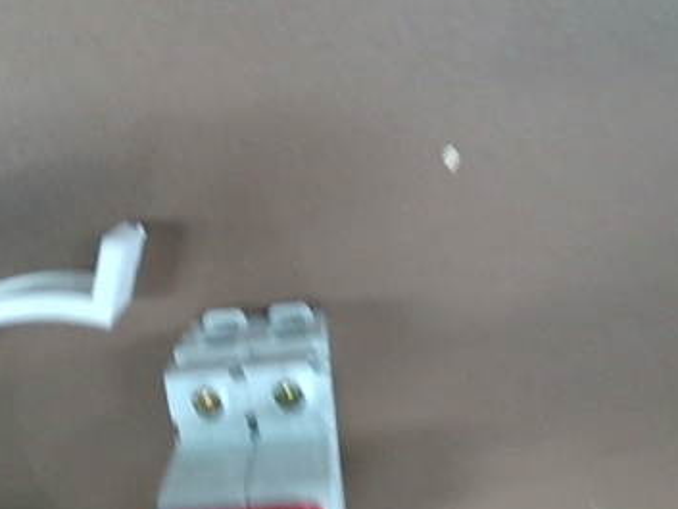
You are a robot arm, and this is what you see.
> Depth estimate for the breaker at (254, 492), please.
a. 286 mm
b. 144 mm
b
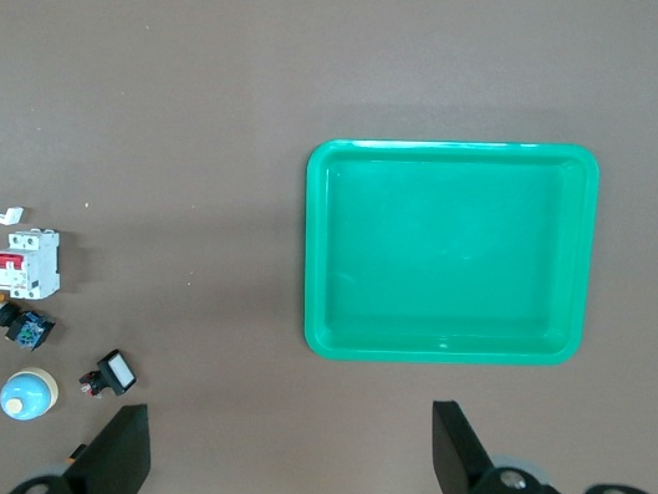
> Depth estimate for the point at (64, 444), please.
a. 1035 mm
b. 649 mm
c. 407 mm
b
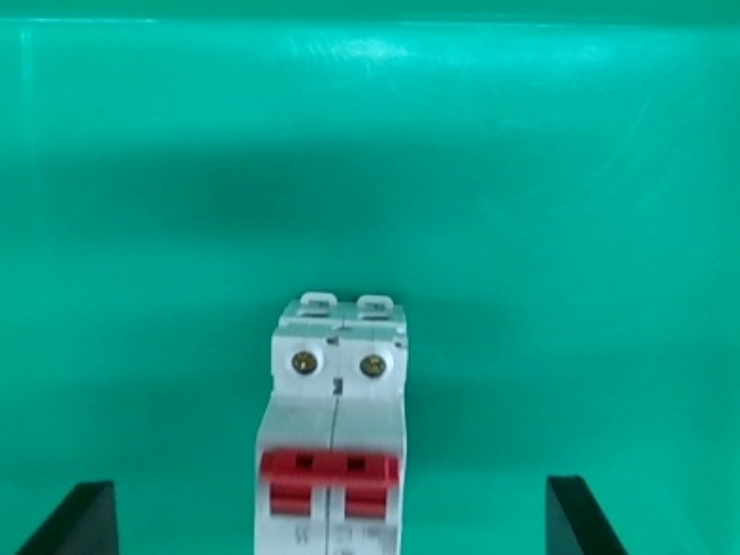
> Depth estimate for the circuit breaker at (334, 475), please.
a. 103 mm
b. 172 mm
b
